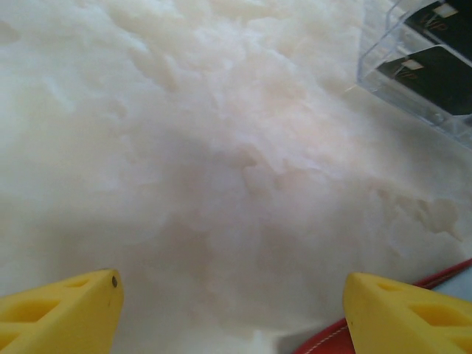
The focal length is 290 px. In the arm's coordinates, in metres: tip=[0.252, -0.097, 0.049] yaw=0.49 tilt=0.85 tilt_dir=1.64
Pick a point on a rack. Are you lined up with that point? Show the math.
Rack: pixel (380, 51)
Where the gripper would land if lowered straight down: (196, 280)
Error right in the image ≈ 0.138 m
Error up in the image ≈ 0.165 m
Image right, in the arm's axes = (cos(yaw), sin(yaw)) = (cos(0.49), sin(0.49)) = (0.882, 0.471)
Image up, in the arm's axes = (-sin(yaw), cos(yaw)) = (-0.471, 0.882)
Move = error right × image right + error up × image up = 0.138 × (0.882, 0.471) + 0.165 × (-0.471, 0.882) = (0.044, 0.211) m
Goal = tip + move = (0.252, -0.097) + (0.044, 0.211) = (0.296, 0.114) m
Length of the move = √(0.044² + 0.211²) = 0.216 m
Lined up (within 0.02 m)? 0.216 ≥ 0.02, so no
